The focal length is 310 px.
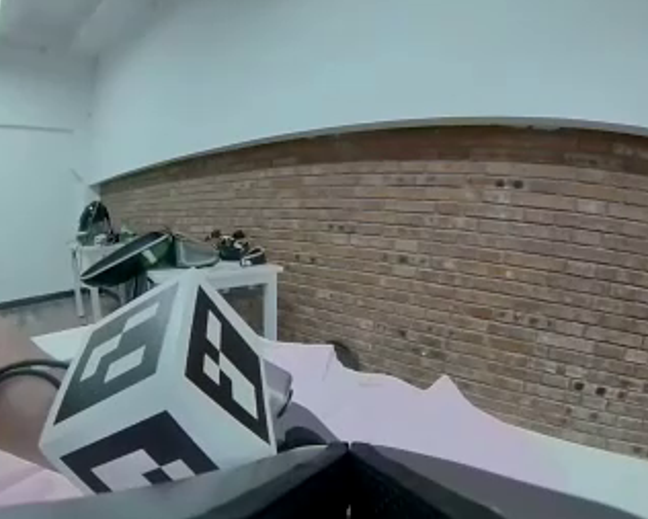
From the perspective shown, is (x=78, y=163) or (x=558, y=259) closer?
(x=558, y=259)

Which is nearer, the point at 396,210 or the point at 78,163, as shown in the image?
the point at 396,210

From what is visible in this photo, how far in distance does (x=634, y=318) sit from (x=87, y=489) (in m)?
1.436

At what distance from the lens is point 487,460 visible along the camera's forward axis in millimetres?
245

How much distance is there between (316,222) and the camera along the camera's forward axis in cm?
161.2

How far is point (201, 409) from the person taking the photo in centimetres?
7.8

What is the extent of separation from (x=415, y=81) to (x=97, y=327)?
1.352 meters

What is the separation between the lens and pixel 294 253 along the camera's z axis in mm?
1716

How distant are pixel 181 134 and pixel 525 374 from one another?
2.512 metres

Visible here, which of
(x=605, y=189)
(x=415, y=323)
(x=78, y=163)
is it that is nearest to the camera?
(x=605, y=189)

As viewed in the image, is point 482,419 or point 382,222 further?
point 382,222

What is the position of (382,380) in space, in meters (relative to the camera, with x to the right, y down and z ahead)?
(0.085, 0.177, 0.427)

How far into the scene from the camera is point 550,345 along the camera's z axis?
1.008m

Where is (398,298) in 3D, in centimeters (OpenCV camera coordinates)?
(34.1, 17.6, 137.7)

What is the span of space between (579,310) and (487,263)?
407mm

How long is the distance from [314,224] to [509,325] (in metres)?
1.044

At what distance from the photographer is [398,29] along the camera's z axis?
1.160 meters

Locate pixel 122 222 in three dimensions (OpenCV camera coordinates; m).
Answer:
(-2.175, -0.437, 3.089)

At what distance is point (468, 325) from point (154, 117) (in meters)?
2.689

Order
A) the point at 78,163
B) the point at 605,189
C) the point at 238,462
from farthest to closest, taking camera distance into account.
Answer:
the point at 78,163, the point at 605,189, the point at 238,462

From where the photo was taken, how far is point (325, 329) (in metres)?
1.630

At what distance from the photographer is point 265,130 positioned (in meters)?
1.619

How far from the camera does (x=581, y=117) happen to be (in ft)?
2.685
